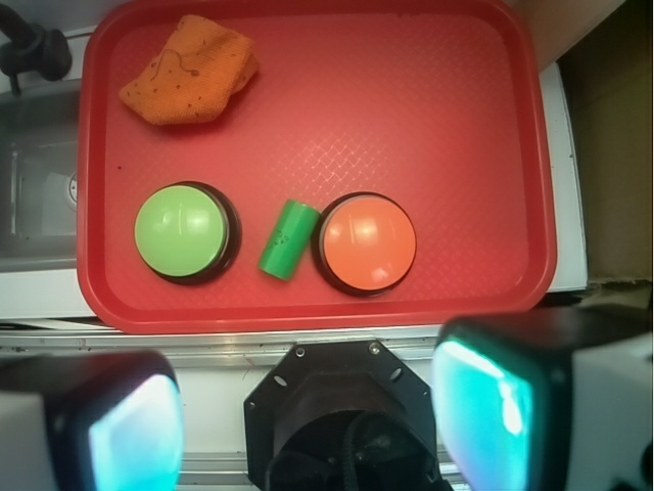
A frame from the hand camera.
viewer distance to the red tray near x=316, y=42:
29.9 centimetres
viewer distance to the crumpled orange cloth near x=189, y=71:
25.9 centimetres
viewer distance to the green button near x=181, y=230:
25.3 centimetres
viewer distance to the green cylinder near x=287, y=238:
26.1 centimetres
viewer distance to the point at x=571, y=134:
30.0 centimetres
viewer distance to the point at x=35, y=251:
28.4 centimetres
